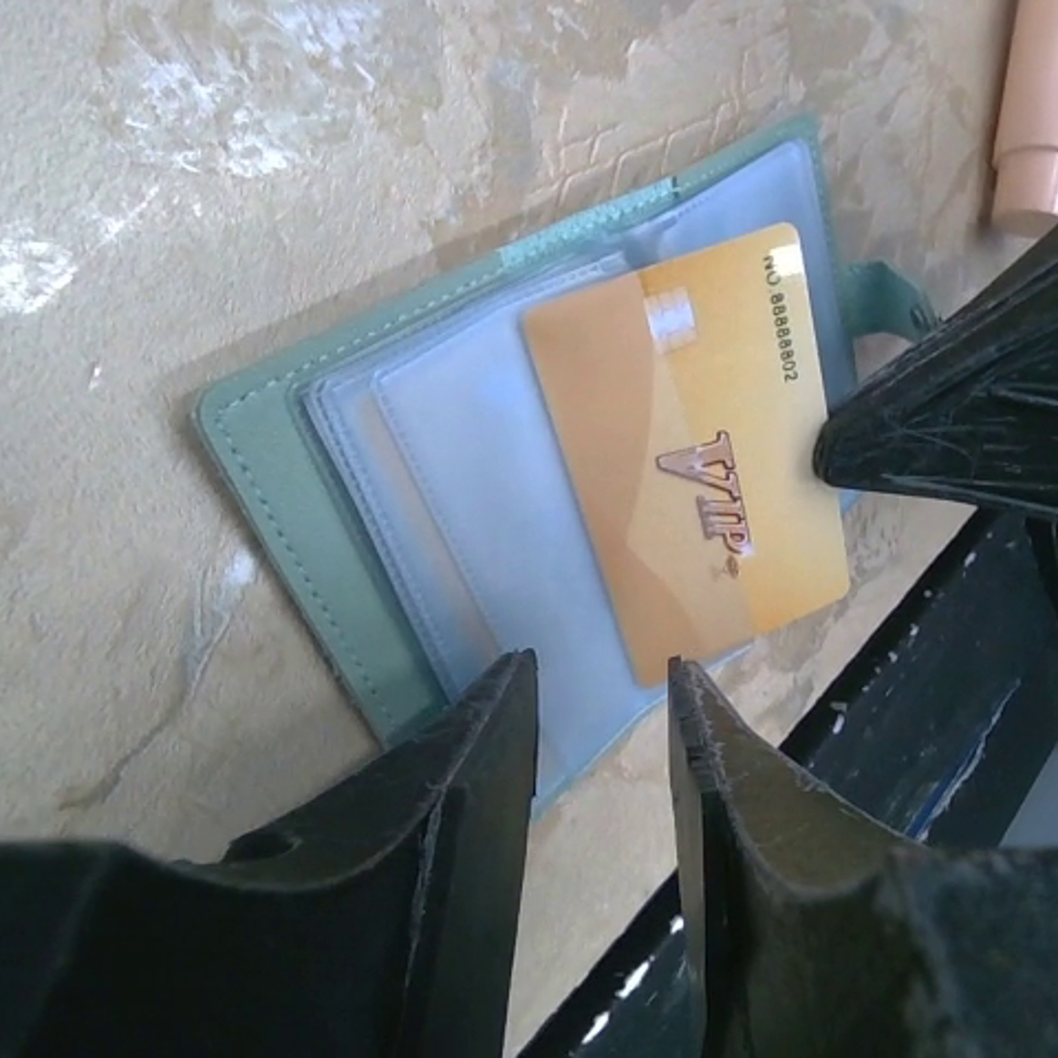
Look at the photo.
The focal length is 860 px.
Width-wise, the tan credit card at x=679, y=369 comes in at 5 cm.
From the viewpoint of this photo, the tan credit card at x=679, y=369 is 16 cm away.
